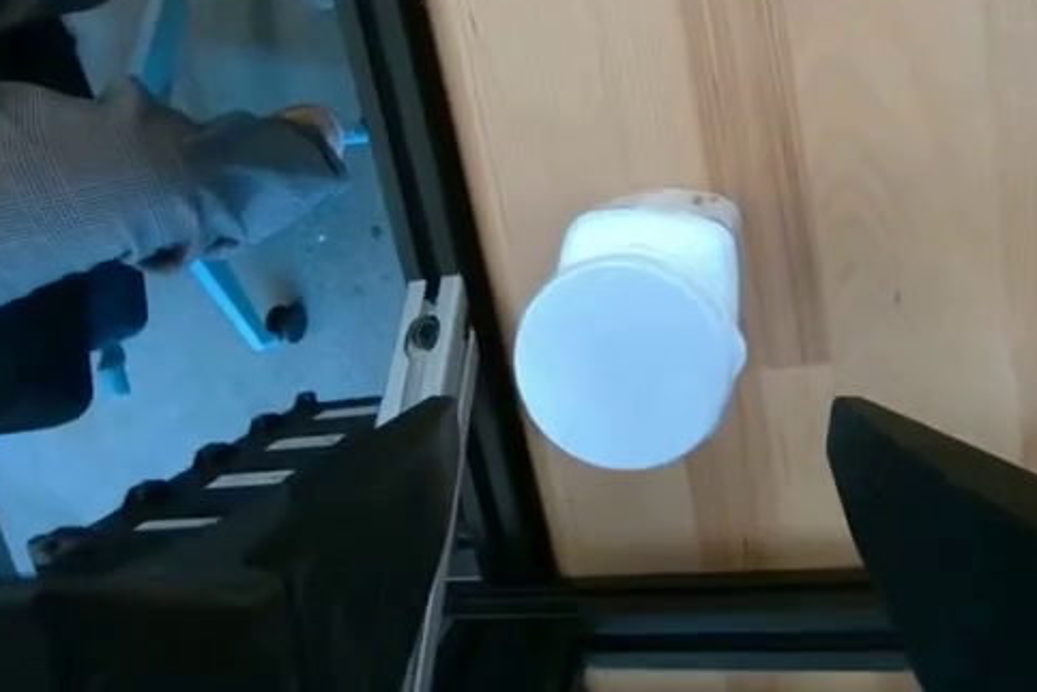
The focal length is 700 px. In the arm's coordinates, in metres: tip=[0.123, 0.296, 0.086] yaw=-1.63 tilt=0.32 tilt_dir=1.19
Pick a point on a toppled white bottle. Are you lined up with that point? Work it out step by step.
Toppled white bottle: at (630, 347)
Going straight down, the gripper lands at: (676, 396)
Offset right in the image ≈ -0.008 m
Offset up in the image ≈ 0.008 m
Image right, in the arm's axes = (cos(yaw), sin(yaw)) = (cos(-1.63), sin(-1.63)) = (-0.059, -0.998)
Image up, in the arm's axes = (-sin(yaw), cos(yaw)) = (0.998, -0.059)
Move = offset right × image right + offset up × image up = -0.008 × (-0.059, -0.998) + 0.008 × (0.998, -0.059) = (0.008, 0.008) m
Goal = tip + move = (0.123, 0.296) + (0.008, 0.008) = (0.131, 0.304) m
Length of the move = √(0.008² + 0.008²) = 0.011 m
Lined up (within 0.02 m)? 0.011 < 0.02, so yes
